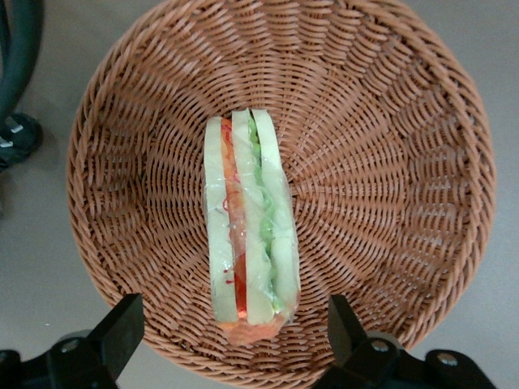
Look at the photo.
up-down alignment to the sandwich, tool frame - up: 1.4 in
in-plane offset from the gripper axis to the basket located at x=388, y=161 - right: 4.3 in and up: 2.6 in
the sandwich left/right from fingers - right: 0.2 in
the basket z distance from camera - 9.5 in
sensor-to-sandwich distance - 6.7 in
